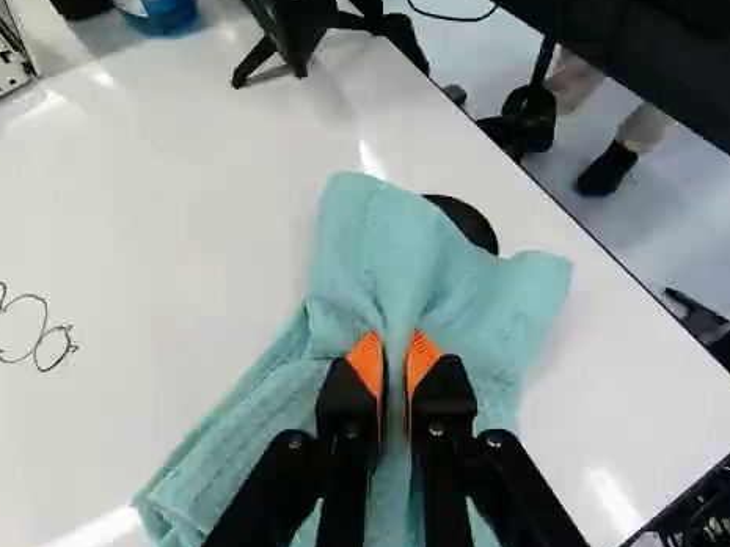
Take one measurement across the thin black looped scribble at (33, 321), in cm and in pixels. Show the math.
Actual size: about 4.2 cm
Opposite edges: (25, 358), (40, 295)
Size in pixels = sqrt((40 - 25)^2 + (358 - 295)^2) = 65 px
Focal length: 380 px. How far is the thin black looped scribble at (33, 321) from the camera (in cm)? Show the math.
Distance = focal length * actual size / size in pixels = 380 * 4.2 / 65 = 24.6 cm
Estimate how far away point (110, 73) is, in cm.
36.1
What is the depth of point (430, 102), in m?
0.323
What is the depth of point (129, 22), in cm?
39.1
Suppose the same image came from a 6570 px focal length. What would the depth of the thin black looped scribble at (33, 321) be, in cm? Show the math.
Distance = focal length * actual size / size in pixels = 6570 * 4.2 / 65 = 424.5 cm
